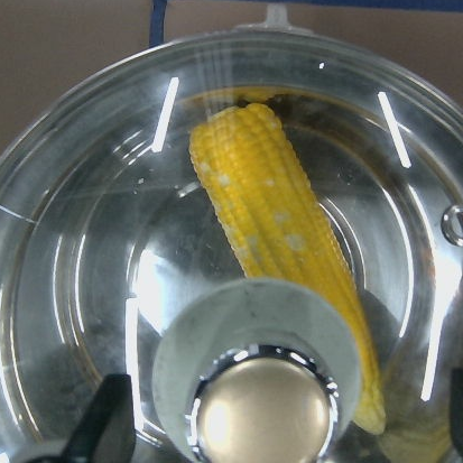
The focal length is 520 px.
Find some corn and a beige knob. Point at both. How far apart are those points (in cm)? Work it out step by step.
Corn: at (253, 179), depth ≈ 23.5 cm
Beige knob: at (264, 411), depth ≈ 14.2 cm
Difference in the image plane ≈ 6.5 cm
Depth difference = 23.5 − 14.2 = 9.3 cm
Straight-line distance = √(difference in the image plane² + depth difference²) = √(6.5² + 9.3²) = 11.3 cm
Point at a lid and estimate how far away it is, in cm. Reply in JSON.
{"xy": [92, 235], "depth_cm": 26.8}
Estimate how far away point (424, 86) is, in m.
0.203
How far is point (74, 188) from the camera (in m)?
0.221
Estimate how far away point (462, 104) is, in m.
0.335
